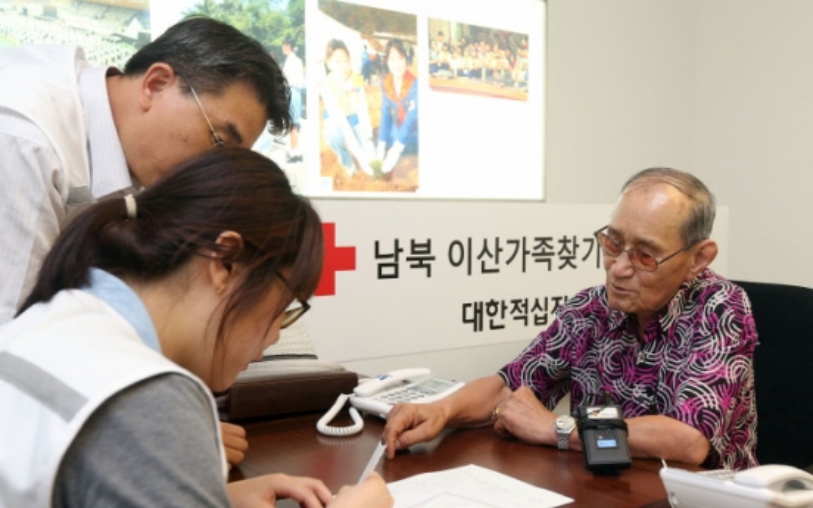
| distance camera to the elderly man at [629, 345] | 189 cm |
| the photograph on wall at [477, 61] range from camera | 299 cm |
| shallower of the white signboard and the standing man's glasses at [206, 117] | the standing man's glasses |
